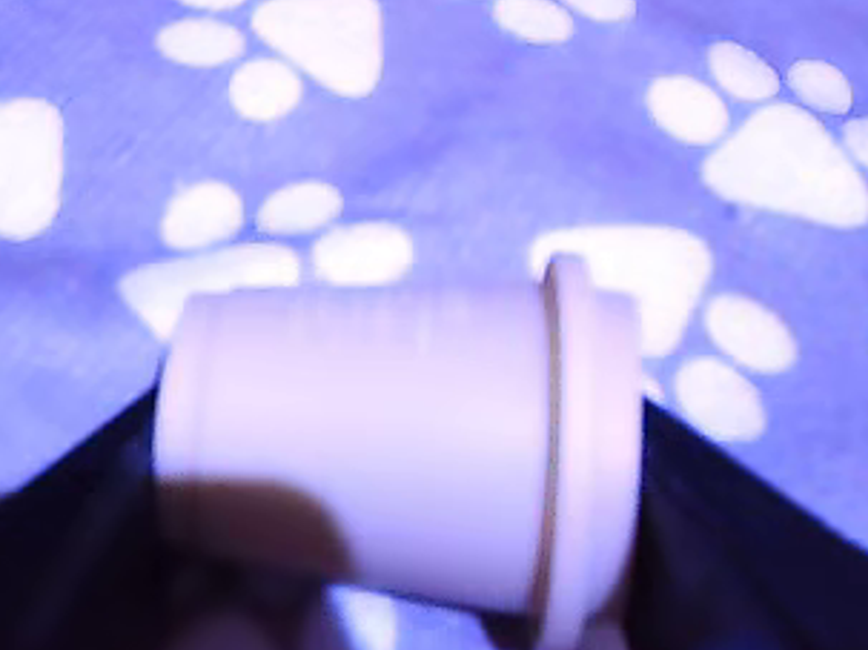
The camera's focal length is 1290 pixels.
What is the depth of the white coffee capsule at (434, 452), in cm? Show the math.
Physical size ≈ 4.2 cm
Edge pixels: (153, 441), (639, 461)
Size in the image = √((639 − 153)² + (461 − 441)²) = 486 px
Distance = focal length × physical size / size in the image = 1290 × 4.2 / 486 = 11.1 cm
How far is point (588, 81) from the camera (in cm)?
17.4
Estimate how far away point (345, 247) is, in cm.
15.1
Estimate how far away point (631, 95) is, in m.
0.174
